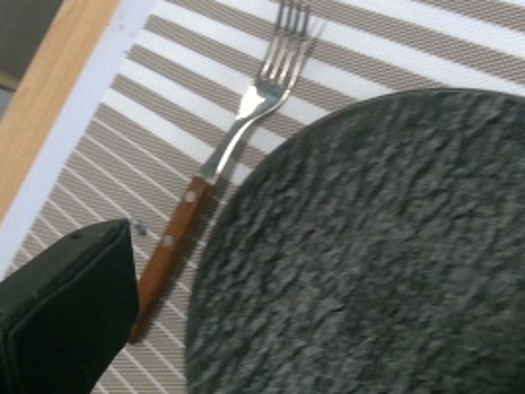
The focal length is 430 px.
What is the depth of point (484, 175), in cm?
16.9
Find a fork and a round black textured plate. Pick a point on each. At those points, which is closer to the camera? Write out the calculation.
Fork: pixel (265, 95), depth ≈ 23.5 cm
Round black textured plate: pixel (373, 336), depth ≈ 18.0 cm
Compare the depths: 18.0 < 23.5
Closer: round black textured plate
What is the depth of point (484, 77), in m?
0.191
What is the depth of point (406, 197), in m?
0.182
